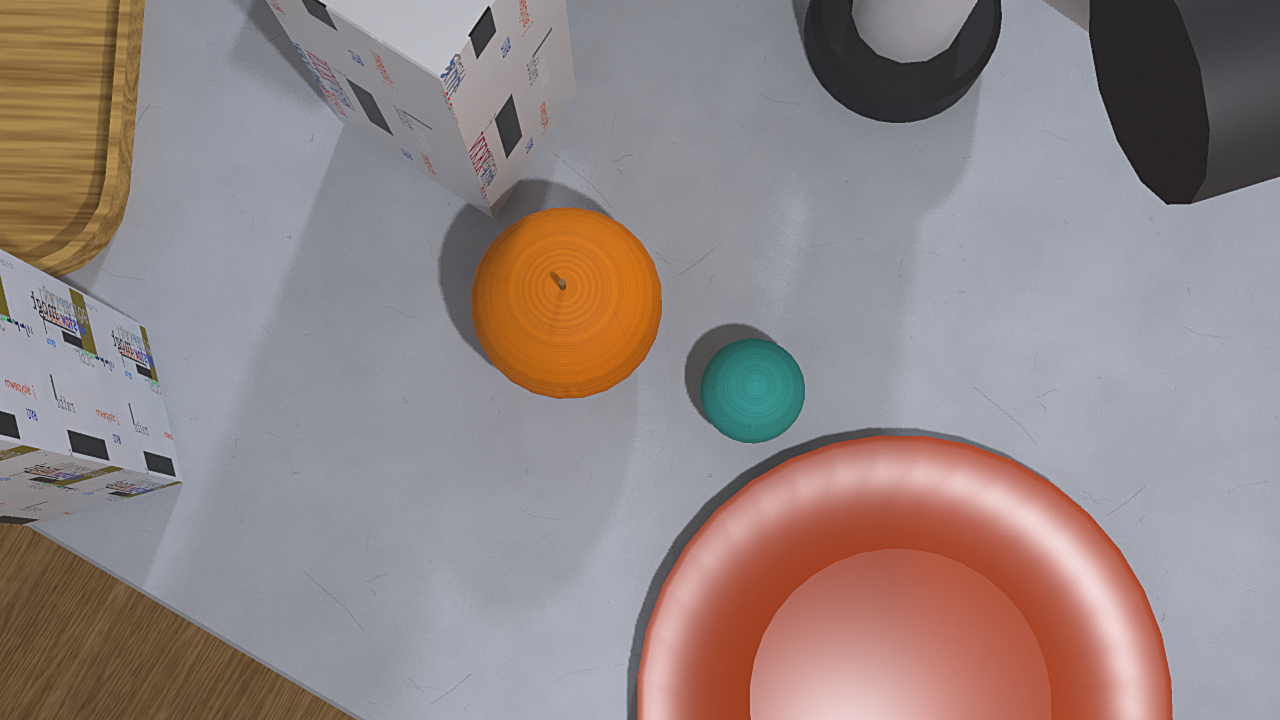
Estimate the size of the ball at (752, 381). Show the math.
True size: about 4.2 cm
Edge pixels: (752, 338), (752, 442)
Apparent size = 442 - 338 = 104 px
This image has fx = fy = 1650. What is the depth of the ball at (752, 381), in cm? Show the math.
Distance from the camera = focal length * true size / apparent size = 1650 * 4.2 / 104 = 66.6 cm
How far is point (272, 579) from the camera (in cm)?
68.1
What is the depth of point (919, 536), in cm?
67.8
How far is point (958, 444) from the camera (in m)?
0.674
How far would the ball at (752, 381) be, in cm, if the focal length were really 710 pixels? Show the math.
Distance from the camera = focal length * true size / apparent size = 710 * 4.2 / 104 = 28.7 cm
